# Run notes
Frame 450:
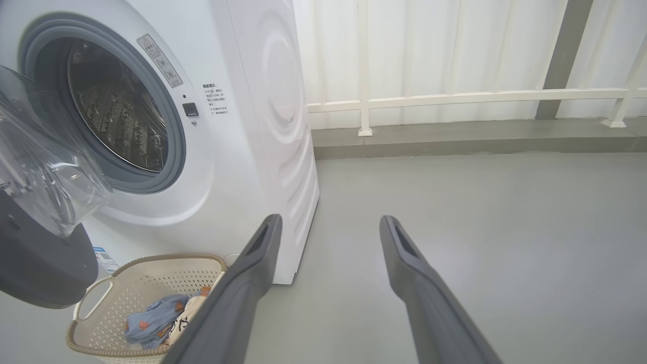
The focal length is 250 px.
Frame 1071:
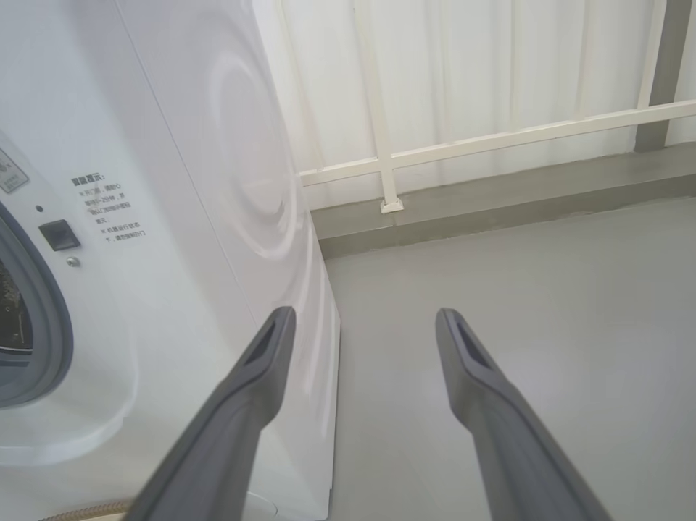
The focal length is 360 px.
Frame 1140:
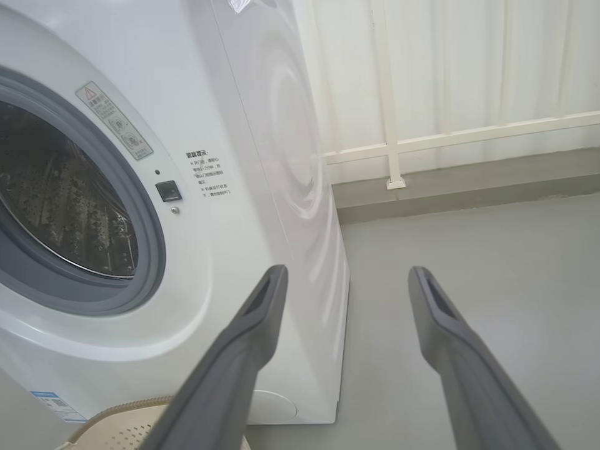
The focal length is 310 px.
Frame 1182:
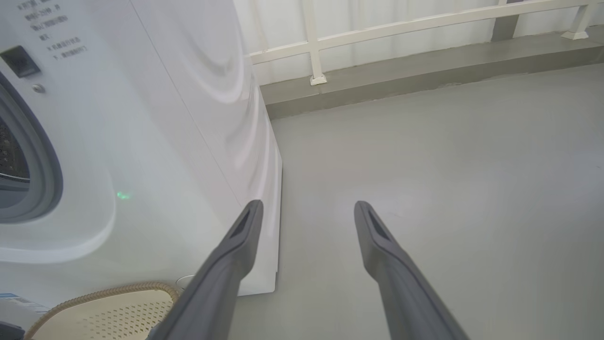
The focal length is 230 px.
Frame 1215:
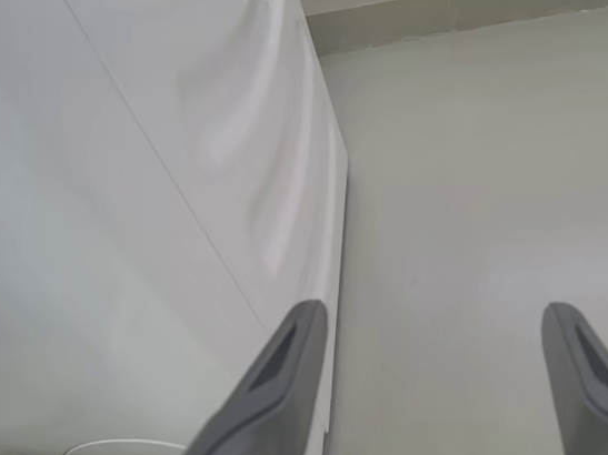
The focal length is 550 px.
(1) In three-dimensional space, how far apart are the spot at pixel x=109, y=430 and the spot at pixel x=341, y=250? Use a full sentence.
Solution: Measured in 3D, the distance from the spot at pixel x=109, y=430 to the spot at pixel x=341, y=250 is 0.332m.
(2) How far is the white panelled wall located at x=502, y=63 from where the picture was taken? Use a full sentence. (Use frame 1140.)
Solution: The range from the camera to the white panelled wall located at x=502, y=63 is 0.986m.
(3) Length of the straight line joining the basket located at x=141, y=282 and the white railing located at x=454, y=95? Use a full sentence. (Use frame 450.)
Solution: The distance from the basket located at x=141, y=282 to the white railing located at x=454, y=95 is 1.405m.
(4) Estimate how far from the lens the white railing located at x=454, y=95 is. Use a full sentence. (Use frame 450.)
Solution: From where the picture was taken, the white railing located at x=454, y=95 is about 1.163m away.
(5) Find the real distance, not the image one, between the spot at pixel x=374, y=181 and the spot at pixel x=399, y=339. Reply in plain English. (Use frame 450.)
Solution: Straight-line distance, the spot at pixel x=374, y=181 to the spot at pixel x=399, y=339: 0.653m.
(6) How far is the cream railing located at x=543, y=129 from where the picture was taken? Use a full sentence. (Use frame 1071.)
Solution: The cream railing located at x=543, y=129 lies at roughly 1.098m from the camera.
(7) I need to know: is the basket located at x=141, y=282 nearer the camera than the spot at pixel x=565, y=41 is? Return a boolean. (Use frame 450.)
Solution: true
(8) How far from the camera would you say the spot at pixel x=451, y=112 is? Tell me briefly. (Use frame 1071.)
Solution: The depth of the spot at pixel x=451, y=112 is 1.126m.
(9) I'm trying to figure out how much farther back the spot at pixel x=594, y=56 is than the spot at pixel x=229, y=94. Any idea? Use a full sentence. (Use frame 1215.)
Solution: Depth-wise, the spot at pixel x=594, y=56 exceeds the spot at pixel x=229, y=94 by 0.409m.
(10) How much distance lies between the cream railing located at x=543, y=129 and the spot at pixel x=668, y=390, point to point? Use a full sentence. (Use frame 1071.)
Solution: Taking depth into account, the cream railing located at x=543, y=129 and the spot at pixel x=668, y=390 are 0.839m apart.
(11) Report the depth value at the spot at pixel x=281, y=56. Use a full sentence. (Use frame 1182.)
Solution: The spot at pixel x=281, y=56 has a depth from the camera of 0.995m.
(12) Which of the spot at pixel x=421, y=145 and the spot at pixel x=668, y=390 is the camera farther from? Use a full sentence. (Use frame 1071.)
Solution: Of the pair the spot at pixel x=421, y=145 and the spot at pixel x=668, y=390, the one farther out is the spot at pixel x=421, y=145.
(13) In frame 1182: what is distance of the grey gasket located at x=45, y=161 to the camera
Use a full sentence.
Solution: The z-distance from the camera to the grey gasket located at x=45, y=161 is 0.243m.
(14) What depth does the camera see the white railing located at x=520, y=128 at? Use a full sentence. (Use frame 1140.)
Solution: The photo places the white railing located at x=520, y=128 at a depth of 1.045m.
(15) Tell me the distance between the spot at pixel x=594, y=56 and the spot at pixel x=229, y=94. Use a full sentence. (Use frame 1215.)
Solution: Taking depth into account, the spot at pixel x=594, y=56 and the spot at pixel x=229, y=94 are 0.657m apart.
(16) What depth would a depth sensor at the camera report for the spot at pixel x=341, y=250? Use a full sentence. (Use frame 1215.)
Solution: Relative to the camera, the spot at pixel x=341, y=250 sits at a depth of 0.632m.
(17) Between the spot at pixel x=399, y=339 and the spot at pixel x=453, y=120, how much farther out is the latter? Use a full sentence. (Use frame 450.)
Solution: Along the optical axis, the spot at pixel x=453, y=120 lies beyond the spot at pixel x=399, y=339 by 0.826m.
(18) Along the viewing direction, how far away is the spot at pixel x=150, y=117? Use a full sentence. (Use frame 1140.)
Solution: From the lens, the spot at pixel x=150, y=117 is about 0.300m away.
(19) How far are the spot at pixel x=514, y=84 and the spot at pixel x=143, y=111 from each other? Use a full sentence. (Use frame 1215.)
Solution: The 3D distance between the spot at pixel x=514, y=84 and the spot at pixel x=143, y=111 comes to 0.661m.
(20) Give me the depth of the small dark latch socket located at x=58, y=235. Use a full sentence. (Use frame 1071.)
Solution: Seen from the camera, the small dark latch socket located at x=58, y=235 lies at a depth of 0.265m.
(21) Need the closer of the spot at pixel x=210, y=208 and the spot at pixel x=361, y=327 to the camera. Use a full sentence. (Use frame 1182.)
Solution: Depth-wise, of the spot at pixel x=210, y=208 and the spot at pixel x=361, y=327, the nearer is the spot at pixel x=210, y=208.
